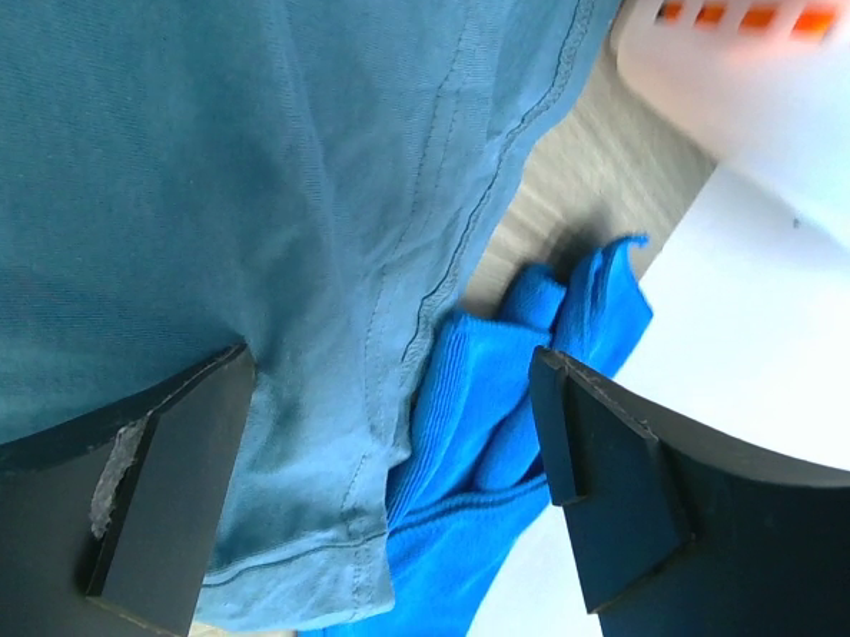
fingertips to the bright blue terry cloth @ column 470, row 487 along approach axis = 1.6 centimetres
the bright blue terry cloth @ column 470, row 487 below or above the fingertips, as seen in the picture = below
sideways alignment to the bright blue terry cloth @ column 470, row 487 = right by 3.7 centimetres
